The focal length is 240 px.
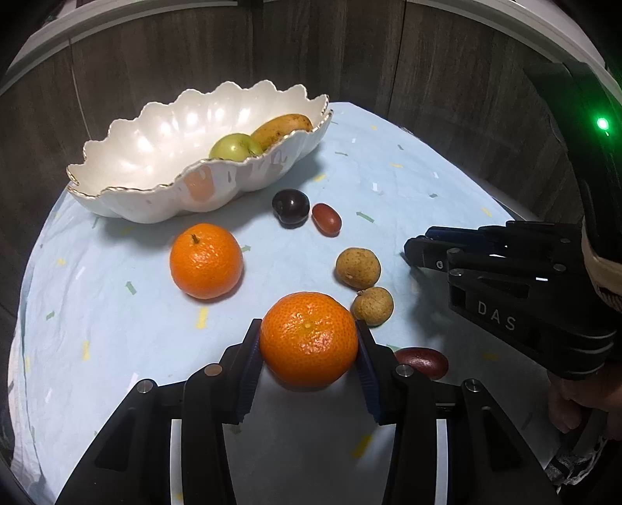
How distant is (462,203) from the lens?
0.21 m

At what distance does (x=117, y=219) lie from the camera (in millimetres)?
177

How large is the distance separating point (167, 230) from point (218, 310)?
0.09 meters

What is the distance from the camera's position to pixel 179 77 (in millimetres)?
352

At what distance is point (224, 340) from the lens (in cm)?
12.0

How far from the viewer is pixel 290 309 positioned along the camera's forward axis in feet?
0.32

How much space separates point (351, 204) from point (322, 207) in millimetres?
35

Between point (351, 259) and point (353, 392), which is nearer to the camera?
point (353, 392)

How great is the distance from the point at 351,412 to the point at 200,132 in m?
0.35

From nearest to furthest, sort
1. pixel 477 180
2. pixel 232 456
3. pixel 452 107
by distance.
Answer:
pixel 232 456 → pixel 452 107 → pixel 477 180

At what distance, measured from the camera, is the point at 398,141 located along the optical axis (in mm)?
296

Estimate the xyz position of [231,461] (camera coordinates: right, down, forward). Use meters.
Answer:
(-0.038, 0.099, 0.076)

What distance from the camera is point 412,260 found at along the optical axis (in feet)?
0.50

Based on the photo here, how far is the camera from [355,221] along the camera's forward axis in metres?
0.19

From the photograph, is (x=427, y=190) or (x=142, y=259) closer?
(x=142, y=259)

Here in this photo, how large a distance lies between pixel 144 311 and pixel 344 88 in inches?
20.24

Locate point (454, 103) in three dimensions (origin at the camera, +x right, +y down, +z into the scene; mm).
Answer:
(256, -269, 310)

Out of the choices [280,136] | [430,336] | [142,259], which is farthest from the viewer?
[280,136]

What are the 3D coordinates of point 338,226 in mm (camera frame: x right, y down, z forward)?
(20, -18, 172)

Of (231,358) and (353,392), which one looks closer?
(231,358)

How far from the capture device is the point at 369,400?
0.07 meters

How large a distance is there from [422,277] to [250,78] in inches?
25.39

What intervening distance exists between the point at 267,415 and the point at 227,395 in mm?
48
